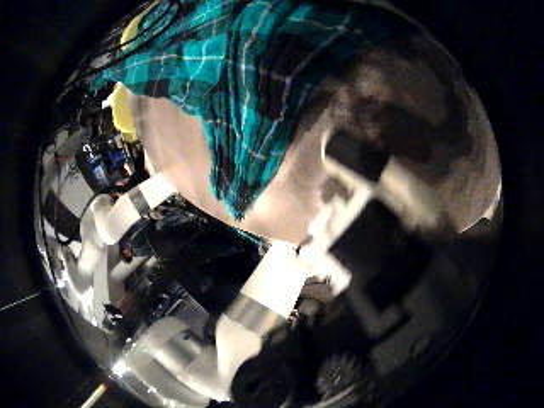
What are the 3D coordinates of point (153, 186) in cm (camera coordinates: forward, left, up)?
(32.7, 37.2, 4.7)

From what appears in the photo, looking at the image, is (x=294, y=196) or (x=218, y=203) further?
(x=218, y=203)

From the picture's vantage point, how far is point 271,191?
0.359 ft

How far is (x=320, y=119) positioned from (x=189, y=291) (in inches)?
15.14

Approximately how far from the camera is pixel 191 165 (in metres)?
0.155

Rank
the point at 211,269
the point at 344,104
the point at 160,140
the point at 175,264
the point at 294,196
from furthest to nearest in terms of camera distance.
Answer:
the point at 211,269 → the point at 175,264 → the point at 160,140 → the point at 294,196 → the point at 344,104

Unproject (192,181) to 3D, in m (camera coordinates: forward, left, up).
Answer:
(0.176, 0.114, 0.030)

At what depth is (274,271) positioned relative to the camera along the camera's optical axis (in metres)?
0.194

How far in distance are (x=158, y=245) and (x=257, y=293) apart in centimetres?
35.5

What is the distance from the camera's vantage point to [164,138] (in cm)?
15.9

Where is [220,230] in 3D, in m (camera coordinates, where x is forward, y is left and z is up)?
(0.373, 0.147, -0.091)

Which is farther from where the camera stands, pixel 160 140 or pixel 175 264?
pixel 175 264

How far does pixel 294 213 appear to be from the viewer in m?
0.109

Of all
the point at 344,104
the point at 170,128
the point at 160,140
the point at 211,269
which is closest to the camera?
the point at 344,104

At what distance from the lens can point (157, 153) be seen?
209mm

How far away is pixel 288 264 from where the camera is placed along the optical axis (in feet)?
0.667

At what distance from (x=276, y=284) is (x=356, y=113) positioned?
22.1cm

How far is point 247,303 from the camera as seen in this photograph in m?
0.154

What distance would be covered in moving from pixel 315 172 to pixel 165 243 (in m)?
0.460

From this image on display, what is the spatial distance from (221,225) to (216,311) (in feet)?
0.770

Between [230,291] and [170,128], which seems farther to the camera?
[230,291]

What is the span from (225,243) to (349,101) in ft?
1.235

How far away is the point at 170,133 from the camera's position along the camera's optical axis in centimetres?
14.2
